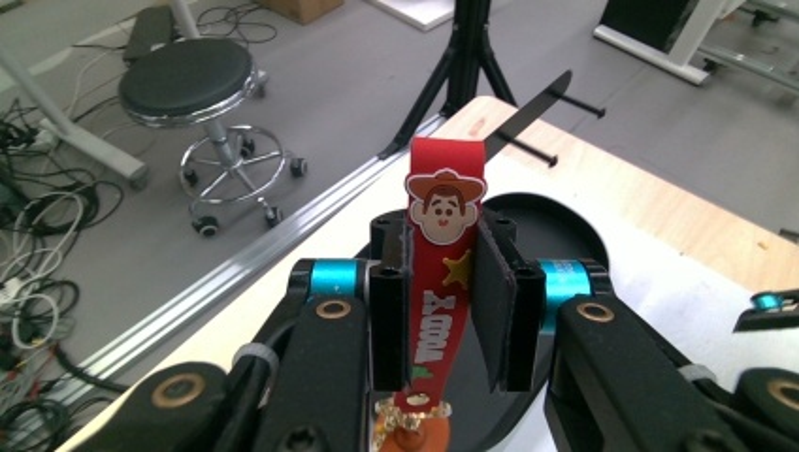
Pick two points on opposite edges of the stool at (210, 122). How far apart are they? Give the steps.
True span: about 52.5 cm
Endpoints: (166, 47), (271, 224)
Span in pixels = sqrt((271 - 166)^2 + (224 - 47)^2) = 206 px
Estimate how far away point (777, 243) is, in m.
0.475
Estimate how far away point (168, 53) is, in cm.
100.2
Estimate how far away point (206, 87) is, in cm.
92.1
